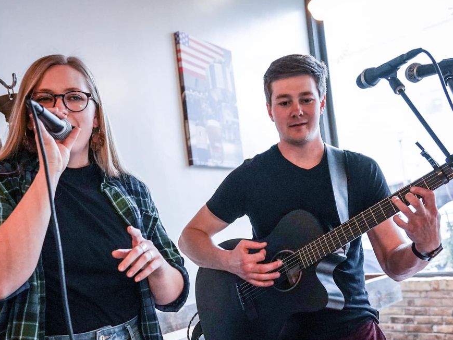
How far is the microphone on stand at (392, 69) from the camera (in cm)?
125.4
